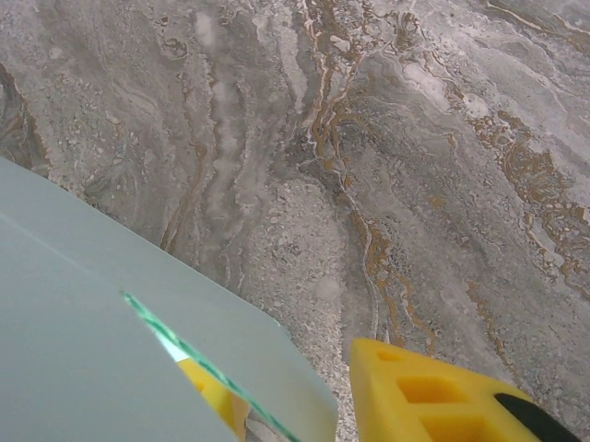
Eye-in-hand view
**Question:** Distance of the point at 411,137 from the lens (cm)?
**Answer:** 20.6 cm

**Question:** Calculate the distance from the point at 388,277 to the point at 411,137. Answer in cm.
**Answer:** 8.2 cm

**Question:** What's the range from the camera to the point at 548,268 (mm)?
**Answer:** 175 mm

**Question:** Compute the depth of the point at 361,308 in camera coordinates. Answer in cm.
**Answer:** 18.0 cm

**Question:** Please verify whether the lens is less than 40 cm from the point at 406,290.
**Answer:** yes

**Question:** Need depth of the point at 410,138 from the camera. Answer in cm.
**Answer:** 20.6 cm

